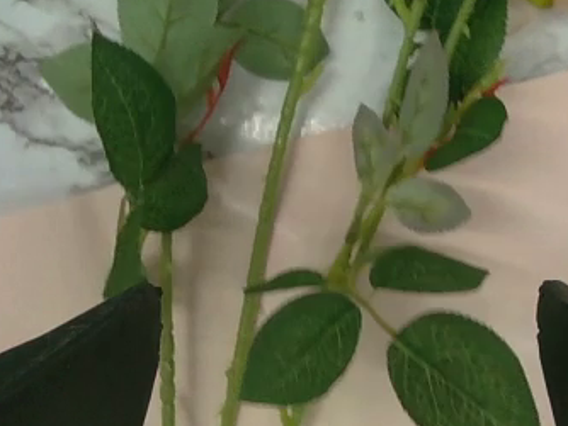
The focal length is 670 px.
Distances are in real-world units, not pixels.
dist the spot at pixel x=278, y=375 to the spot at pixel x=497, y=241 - 4.2 in
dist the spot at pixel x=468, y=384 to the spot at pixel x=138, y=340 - 3.8 in
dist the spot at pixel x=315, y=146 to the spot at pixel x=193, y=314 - 3.3 in
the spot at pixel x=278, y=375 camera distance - 8.0 in
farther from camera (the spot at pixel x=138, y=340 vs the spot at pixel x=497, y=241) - The spot at pixel x=497, y=241
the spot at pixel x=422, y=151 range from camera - 8.5 in
